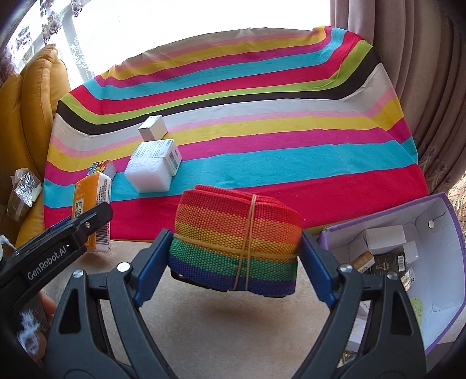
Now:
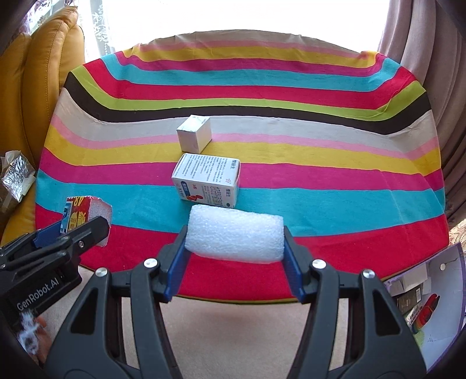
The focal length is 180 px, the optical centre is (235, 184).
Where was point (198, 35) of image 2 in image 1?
[160, 49]
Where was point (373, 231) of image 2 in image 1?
[304, 181]
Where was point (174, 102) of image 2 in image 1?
[146, 109]
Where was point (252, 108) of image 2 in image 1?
[204, 101]
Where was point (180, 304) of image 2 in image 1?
[133, 246]
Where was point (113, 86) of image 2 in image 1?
[97, 105]
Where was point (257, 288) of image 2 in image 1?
hidden
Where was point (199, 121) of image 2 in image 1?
[154, 119]
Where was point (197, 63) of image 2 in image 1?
[163, 73]
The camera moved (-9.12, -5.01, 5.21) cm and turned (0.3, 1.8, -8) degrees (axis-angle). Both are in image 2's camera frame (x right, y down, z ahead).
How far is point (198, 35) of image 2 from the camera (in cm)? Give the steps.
In image 1: (160, 49)
Lens distortion: too large to triangulate
Estimated depth ≈ 38.8 cm
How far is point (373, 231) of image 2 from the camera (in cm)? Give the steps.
In image 1: (304, 181)
Lens distortion: too large to triangulate
Estimated depth ≈ 17.0 cm
